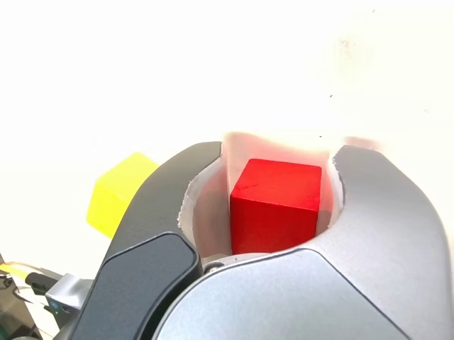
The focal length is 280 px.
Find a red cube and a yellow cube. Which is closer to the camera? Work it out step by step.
Red cube: at (274, 196), depth ≈ 12.0 cm
Yellow cube: at (115, 189), depth ≈ 15.5 cm
Compare the depths: 12.0 < 15.5
Closer to the camera: red cube
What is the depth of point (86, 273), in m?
0.293
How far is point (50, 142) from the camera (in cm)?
21.3
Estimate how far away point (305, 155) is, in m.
0.148
